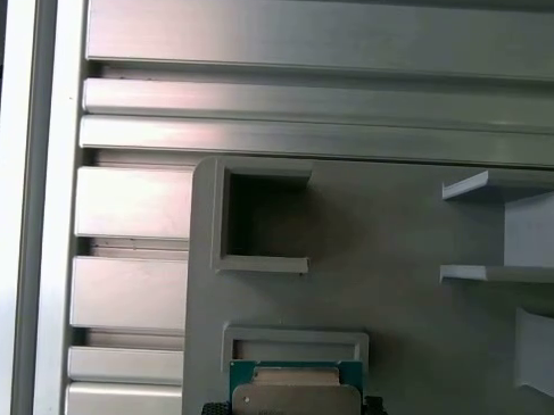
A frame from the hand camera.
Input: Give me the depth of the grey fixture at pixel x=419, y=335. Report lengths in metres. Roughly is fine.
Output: It's about 0.19 metres away.
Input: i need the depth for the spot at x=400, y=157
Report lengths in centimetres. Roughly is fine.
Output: Its depth is about 20 centimetres.
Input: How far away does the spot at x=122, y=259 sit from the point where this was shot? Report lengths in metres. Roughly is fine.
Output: The camera is 0.20 metres from the spot at x=122, y=259.
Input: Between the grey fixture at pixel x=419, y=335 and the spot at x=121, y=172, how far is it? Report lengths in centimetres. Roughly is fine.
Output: They're about 15 centimetres apart.
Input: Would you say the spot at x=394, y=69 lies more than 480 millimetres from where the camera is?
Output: nope
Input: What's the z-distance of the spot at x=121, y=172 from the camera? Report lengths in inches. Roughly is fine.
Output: Depth: 8 inches.
